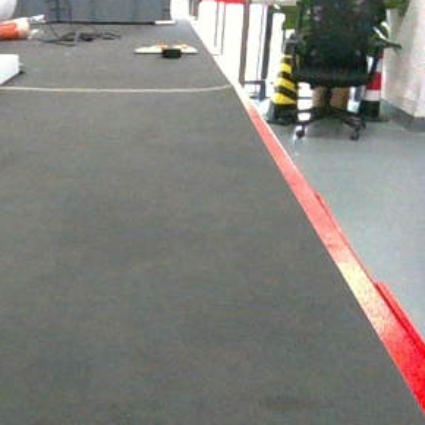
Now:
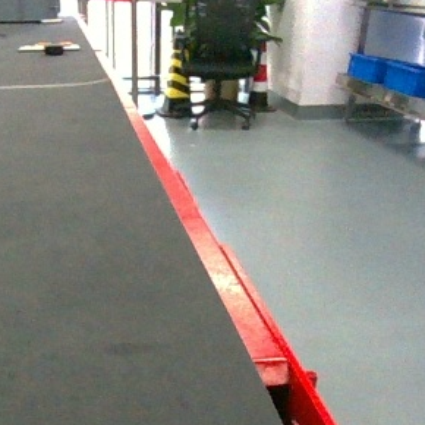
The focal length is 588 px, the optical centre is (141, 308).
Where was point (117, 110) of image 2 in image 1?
[243, 119]
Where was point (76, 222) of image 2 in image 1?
[211, 243]
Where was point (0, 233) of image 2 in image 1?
[131, 251]
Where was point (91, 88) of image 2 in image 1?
[213, 95]
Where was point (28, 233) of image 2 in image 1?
[161, 253]
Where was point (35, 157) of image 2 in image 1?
[162, 167]
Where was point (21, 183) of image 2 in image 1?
[149, 196]
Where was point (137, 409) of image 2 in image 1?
out of view
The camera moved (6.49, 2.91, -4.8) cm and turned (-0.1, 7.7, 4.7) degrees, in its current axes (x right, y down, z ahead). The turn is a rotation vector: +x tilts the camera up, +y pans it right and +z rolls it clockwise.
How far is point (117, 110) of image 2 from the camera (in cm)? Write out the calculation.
Same point in image 1: (243, 119)
Lens distortion: small
With the camera's turn undone = (243, 119) rotated by (0.1, -7.7, -4.7) degrees = (148, 116)
Parallax in x = 148 - 117 = 31 px
Pixels from centre = 148 - 141 = 7 px
Depth = (focal length * move right - pixels from centre * move ahead) / parallax = (588 * 6.49 - 7 * (-4.8)) / 31 = (3816.12 - (-33.6)) / 31 = 3849.72 / 31 = 124.2 cm
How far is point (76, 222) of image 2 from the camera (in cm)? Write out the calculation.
Same point in image 1: (211, 243)
Lens distortion: small
With the camera's turn undone = (211, 243) rotated by (0.1, -7.7, -4.7) degrees = (126, 240)
Parallax in x = 126 - 76 = 50 px
Pixels from centre = 126 - 141 = -15 px
Depth = (focal length * move right - pixels from centre * move ahead) / parallax = (588 * 6.49 - (-15) * (-4.8)) / 50 = (3816.12 - 72) / 50 = 3744.12 / 50 = 74.9 cm
